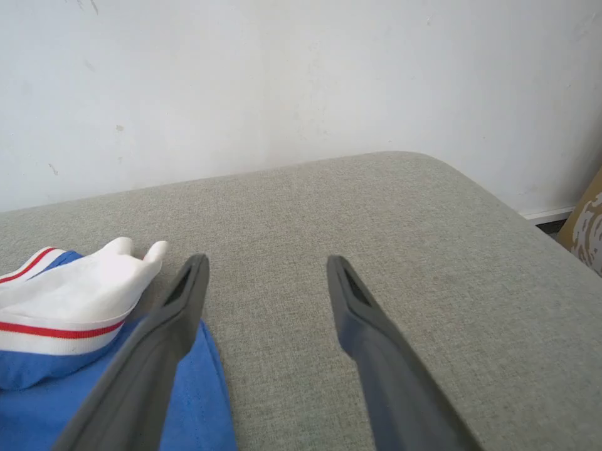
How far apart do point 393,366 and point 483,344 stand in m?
0.17

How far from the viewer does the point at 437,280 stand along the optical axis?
9.56 inches

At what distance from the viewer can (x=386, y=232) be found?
0.939ft

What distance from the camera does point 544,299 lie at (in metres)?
0.24

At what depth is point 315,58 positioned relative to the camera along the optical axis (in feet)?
1.43

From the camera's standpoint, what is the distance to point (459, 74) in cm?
50.3

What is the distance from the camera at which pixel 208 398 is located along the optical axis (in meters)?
0.16

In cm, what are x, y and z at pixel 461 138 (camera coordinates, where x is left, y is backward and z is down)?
(-28.2, -57.8, -15.6)

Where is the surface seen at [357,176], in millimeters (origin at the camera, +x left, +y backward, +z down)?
(-65, -378, -58)

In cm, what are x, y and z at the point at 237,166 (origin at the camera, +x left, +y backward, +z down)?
(10.6, -51.0, -9.9)

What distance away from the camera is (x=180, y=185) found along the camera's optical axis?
1.256ft

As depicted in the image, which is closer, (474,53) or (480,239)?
(480,239)

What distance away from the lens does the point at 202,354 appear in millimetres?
178

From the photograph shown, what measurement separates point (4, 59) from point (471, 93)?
67.4 centimetres

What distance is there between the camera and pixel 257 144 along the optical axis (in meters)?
0.50

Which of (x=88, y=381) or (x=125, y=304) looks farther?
(x=125, y=304)

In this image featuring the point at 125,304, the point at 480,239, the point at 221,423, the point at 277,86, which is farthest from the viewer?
the point at 277,86

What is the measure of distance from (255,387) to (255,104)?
0.40 meters

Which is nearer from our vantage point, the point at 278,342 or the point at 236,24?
the point at 278,342

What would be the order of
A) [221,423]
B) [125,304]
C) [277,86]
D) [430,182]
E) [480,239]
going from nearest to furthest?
1. [221,423]
2. [125,304]
3. [480,239]
4. [430,182]
5. [277,86]

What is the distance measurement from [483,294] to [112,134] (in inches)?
19.28

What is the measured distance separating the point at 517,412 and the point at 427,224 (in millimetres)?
162

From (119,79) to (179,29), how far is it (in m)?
0.11
